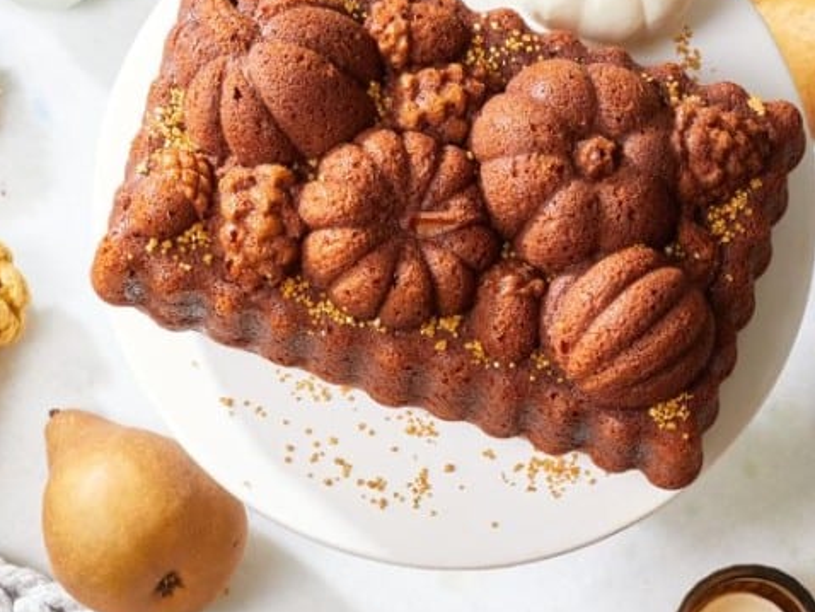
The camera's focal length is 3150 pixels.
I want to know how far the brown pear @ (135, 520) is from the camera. 1.162 m
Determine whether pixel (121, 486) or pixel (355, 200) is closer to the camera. pixel (355, 200)
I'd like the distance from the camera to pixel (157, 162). 1.025 m
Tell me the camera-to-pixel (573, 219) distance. 1.006 m
